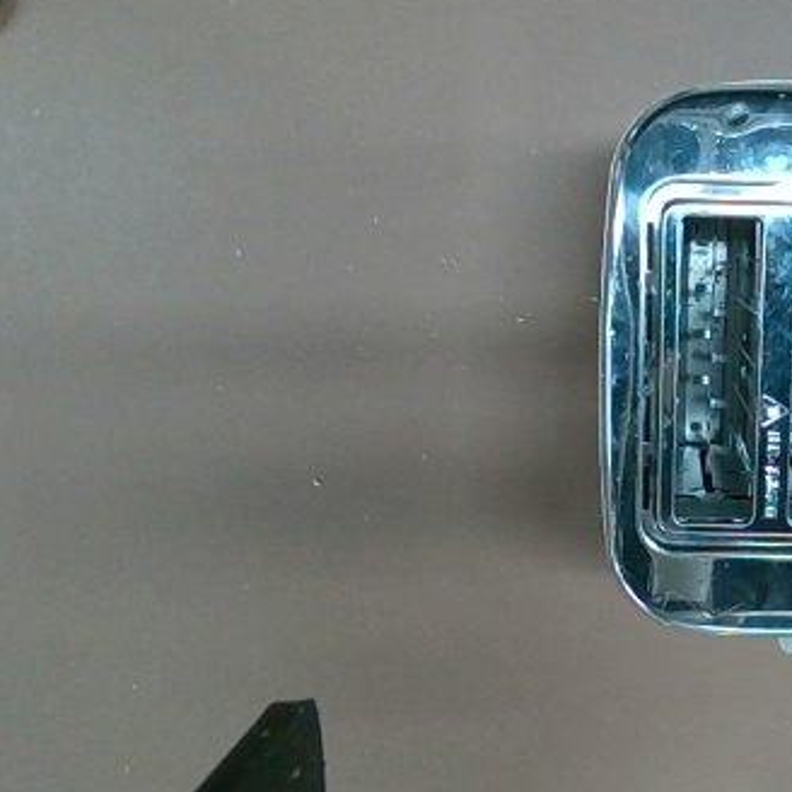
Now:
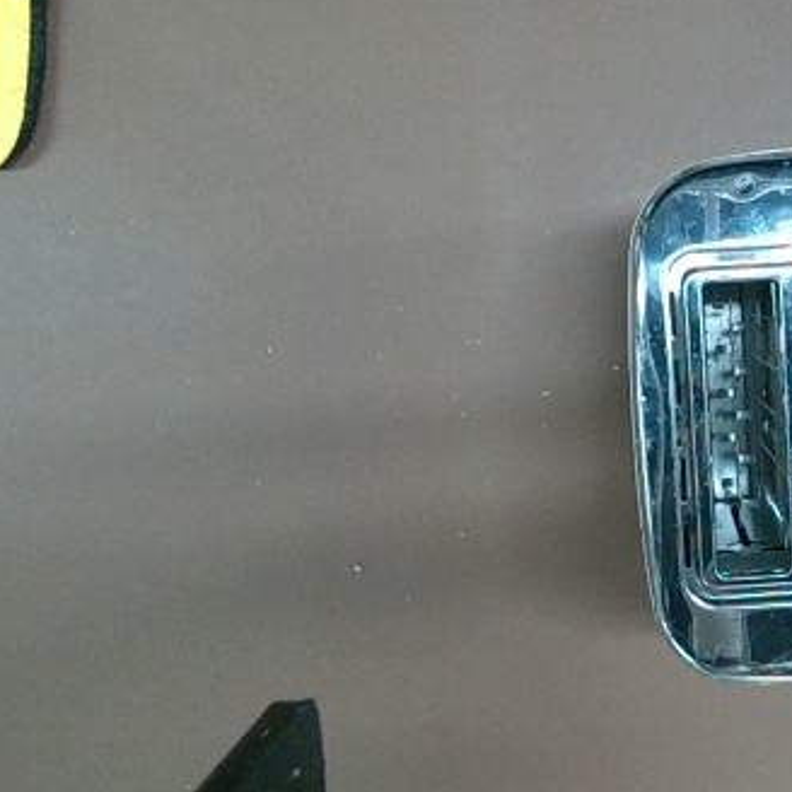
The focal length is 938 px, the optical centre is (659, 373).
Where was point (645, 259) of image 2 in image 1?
[625, 186]
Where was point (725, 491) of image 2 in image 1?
[695, 434]
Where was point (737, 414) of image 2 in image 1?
[713, 356]
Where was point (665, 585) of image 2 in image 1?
[620, 526]
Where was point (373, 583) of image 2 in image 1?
[331, 499]
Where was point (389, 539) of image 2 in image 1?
[351, 456]
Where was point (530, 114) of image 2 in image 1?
[523, 25]
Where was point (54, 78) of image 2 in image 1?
out of view
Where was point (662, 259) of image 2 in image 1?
[643, 187]
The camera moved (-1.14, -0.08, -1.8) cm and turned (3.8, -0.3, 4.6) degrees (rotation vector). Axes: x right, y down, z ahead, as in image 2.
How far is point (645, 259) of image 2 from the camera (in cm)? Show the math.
Match in image 1: (625, 186)
Lens distortion: small
With the camera's turn undone = (625, 186) rotated by (-3.8, 0.3, -4.6) degrees = (618, 253)
Disparity in x = 618 - 645 = -27 px
Pixels from centre = 618 - 659 = -41 px
Depth = (focal length × move right - pixels from centre × move ahead) / disparity = (938 × (-1.14) - (-41) × (-1.8)) / (-27) = (-1069.32 - 73.8) / (-27) = -1143.12 / (-27) = 42.3 cm
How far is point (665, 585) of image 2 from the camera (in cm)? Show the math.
Match in image 1: (620, 526)
Lens distortion: small
With the camera's turn undone = (620, 526) rotated by (-3.8, 0.3, -4.6) degrees = (640, 593)
Disparity in x = 640 - 665 = -25 px
Pixels from centre = 640 - 659 = -19 px
Depth = (focal length × move right - pixels from centre × move ahead) / disparity = (938 × (-1.14) - (-19) × (-1.8)) / (-25) = (-1069.32 - 34.2) / (-25) = -1103.52 / (-25) = 44.1 cm
